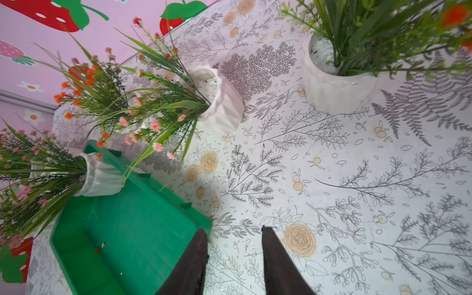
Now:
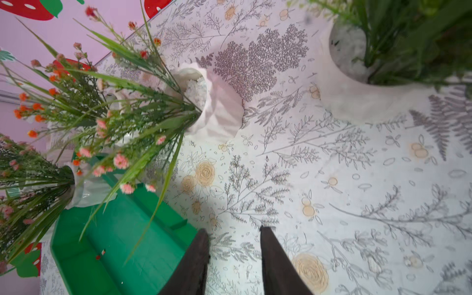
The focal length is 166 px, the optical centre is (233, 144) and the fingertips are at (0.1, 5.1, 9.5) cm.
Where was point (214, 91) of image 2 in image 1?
[223, 86]
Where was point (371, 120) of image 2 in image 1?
[343, 111]
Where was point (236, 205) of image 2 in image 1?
[236, 187]
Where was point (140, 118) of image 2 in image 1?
[165, 102]
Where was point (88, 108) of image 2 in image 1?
[114, 99]
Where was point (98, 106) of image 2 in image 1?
[122, 98]
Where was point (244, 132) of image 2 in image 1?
[245, 125]
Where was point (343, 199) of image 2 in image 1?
[326, 174]
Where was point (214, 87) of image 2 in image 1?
[223, 83]
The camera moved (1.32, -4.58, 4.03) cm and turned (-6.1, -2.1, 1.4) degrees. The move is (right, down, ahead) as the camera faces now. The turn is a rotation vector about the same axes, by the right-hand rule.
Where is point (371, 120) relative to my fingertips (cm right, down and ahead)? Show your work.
In image 1: (343, 111)
Lens distortion: small
Corrected for the turn = (343, 111) rotated by (6.1, 2.1, -1.4) degrees = (354, 88)
Parallax in y = 88 − 120 = -32 px
Pixels from centre = 88 − 144 = -56 px
Depth = (focal length × move down − pixels from centre × move ahead) / parallax = (166 × (-4.58) − (-56) × 4.03) / (-32) = (-760.28 − (-225.68)) / (-32) = -534.6 / (-32) = 16.7 cm
Right of the camera ≈ 14.0 cm
Down from the camera ≈ -2.2 cm
Offset = (right, down, depth) − fingertips = (14.0, -2.2, 16.7) − (0.1, 5.1, 9.5) = (13.9, -7.3, 7.2) cm
Would the fingertips close on that exact spot? no
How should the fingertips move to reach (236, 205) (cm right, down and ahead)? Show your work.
In image 1: (236, 187)
Lens distortion: small
Corrected for the turn = (236, 187) rotated by (6.1, 2.1, -1.4) degrees = (243, 168)
Parallax in y = 168 − 205 = -37 px
Pixels from centre = 168 − 144 = 24 px
Depth = (focal length × move down − pixels from centre × move ahead) / parallax = (166 × (-4.58) − 24 × 4.03) / (-37) = (-760.28 − 96.72) / (-37) = -857 / (-37) = 23.2 cm
Right of the camera ≈ 0.5 cm
Down from the camera ≈ 8.0 cm
Offset = (right, down, depth) − fingertips = (0.5, 8.0, 23.2) − (0.1, 5.1, 9.5) = (0.4, 2.9, 13.7) cm
Would the fingertips close on that exact spot? no
